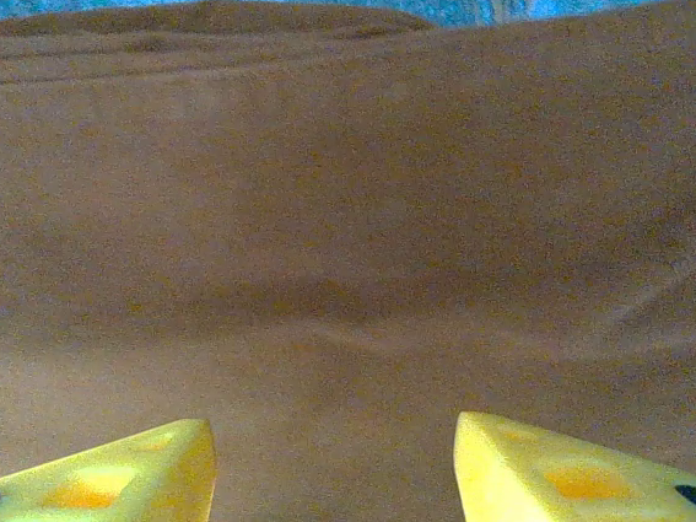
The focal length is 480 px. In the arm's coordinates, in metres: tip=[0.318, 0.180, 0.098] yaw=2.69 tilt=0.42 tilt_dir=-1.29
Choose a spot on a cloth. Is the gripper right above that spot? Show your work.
Cloth: at (320, 231)
Spot straight below the gripper: (394, 333)
Gap right in the image: about -0.022 m
Gap up in the image: about 0.035 m
Image right, in the arm's axes = (cos(yaw), sin(yaw)) = (cos(2.69), sin(2.69)) = (-0.900, 0.436)
Image up, in the arm's axes = (-sin(yaw), cos(yaw)) = (-0.436, -0.900)
Move = gap right * image right + gap up * image up = -0.022 * (-0.900, 0.436) + 0.035 * (-0.436, -0.900) = (0.005, -0.041) m
New position = tip + move = (0.318, 0.180) + (0.005, -0.041) = (0.323, 0.139) m
Length of the move = sqrt(0.005^2 + (-0.041)^2) = 0.041 m
Lined up (within 0.02 m)? 0.041 >= 0.02, so no
